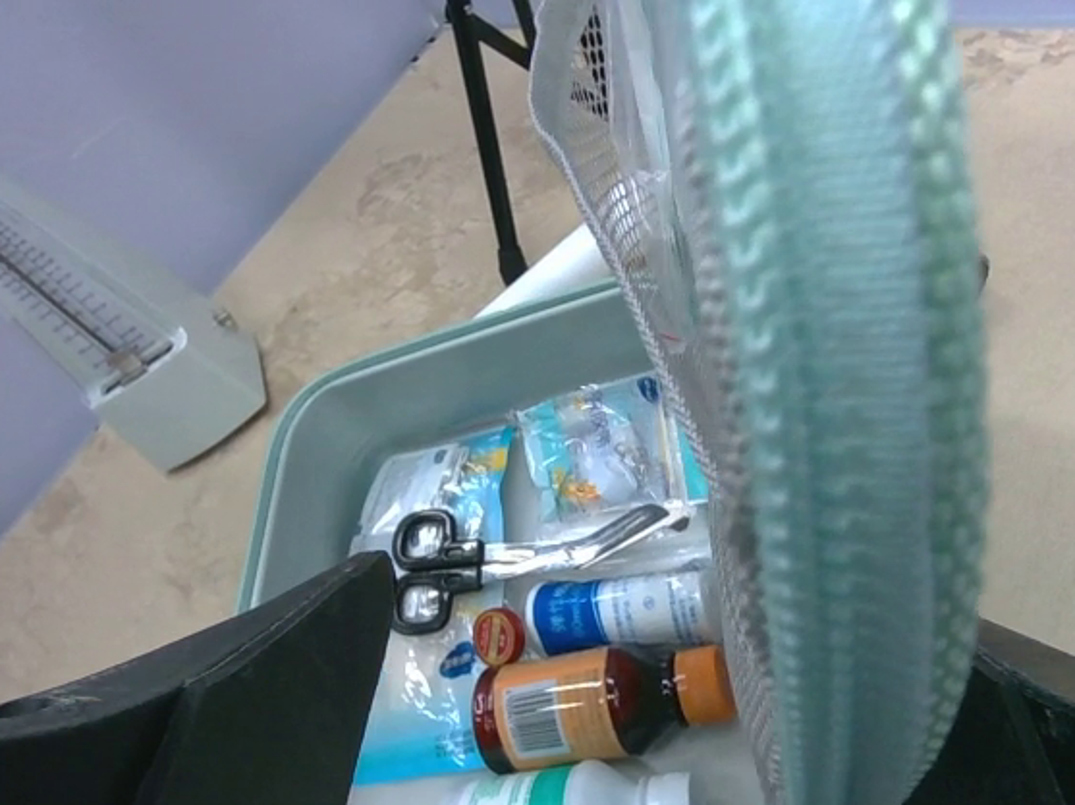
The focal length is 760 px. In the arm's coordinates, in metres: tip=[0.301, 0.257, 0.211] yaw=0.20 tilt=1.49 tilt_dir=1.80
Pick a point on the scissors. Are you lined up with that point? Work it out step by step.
Scissors: pixel (444, 564)
Going straight down, the gripper lands at: (784, 783)
Gap right in the image ≈ -0.137 m
Gap up in the image ≈ 0.099 m
Image right, in the arm's axes = (cos(yaw), sin(yaw)) = (cos(0.20), sin(0.20)) = (0.980, 0.199)
Image up, in the arm's axes = (-sin(yaw), cos(yaw)) = (-0.199, 0.980)
Move = gap right × image right + gap up × image up = -0.137 × (0.980, 0.199) + 0.099 × (-0.199, 0.980) = (-0.154, 0.070) m
Target = tip + move = (0.301, 0.257) + (-0.154, 0.070) = (0.147, 0.327) m
Length of the move = √((-0.154)² + 0.070²) = 0.169 m
Lined up (within 0.02 m)? 0.169 ≥ 0.02, so no
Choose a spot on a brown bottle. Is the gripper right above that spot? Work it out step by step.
Brown bottle: pixel (603, 703)
Going straight down, the gripper lands at: (784, 783)
Gap right in the image ≈ -0.056 m
Gap up in the image ≈ 0.023 m
Image right, in the arm's axes = (cos(yaw), sin(yaw)) = (cos(0.20), sin(0.20)) = (0.980, 0.199)
Image up, in the arm's axes = (-sin(yaw), cos(yaw)) = (-0.199, 0.980)
Move = gap right × image right + gap up × image up = -0.056 × (0.980, 0.199) + 0.023 × (-0.199, 0.980) = (-0.059, 0.011) m
Target = tip + move = (0.301, 0.257) + (-0.059, 0.011) = (0.242, 0.268) m
Length of the move = √((-0.059)² + 0.011²) = 0.060 m
Lined up (within 0.02 m)? 0.060 ≥ 0.02, so no
